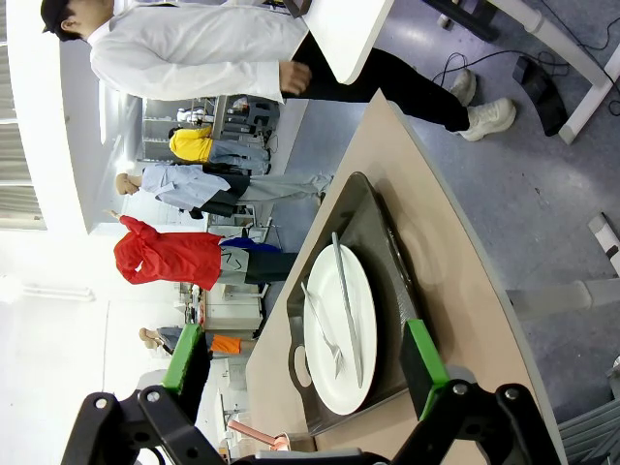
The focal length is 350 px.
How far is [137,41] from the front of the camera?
2.440ft

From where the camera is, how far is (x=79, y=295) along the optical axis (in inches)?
187.97

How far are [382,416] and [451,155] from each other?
1333 millimetres

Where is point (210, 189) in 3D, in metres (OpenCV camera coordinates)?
(-0.743, -0.365, 2.513)

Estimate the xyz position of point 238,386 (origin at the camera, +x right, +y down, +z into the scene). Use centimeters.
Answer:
(-111.3, 227.5, 501.1)

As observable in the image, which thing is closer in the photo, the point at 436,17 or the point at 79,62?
the point at 436,17

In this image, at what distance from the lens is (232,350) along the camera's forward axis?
4.574 metres

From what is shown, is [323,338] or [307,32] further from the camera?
[307,32]

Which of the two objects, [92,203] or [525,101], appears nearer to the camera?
[525,101]

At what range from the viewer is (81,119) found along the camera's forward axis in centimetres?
320.1

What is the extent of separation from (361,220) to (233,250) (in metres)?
2.174

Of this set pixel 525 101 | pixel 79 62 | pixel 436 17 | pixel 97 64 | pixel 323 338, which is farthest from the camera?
pixel 79 62

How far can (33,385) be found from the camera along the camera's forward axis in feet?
11.999

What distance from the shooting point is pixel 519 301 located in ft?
1.591

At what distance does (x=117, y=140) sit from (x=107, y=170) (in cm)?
62.1

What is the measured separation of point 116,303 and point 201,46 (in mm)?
5484

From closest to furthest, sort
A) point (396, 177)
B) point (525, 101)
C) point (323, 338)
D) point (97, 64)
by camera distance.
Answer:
point (396, 177) → point (323, 338) → point (97, 64) → point (525, 101)

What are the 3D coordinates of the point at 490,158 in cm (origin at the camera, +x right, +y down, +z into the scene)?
(71.8, -32.0, 125.0)

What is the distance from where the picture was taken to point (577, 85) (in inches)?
33.15

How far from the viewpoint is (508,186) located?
1.164m

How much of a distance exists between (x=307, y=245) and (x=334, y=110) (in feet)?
7.455

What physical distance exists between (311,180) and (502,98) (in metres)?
1.795

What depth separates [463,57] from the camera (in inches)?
53.70
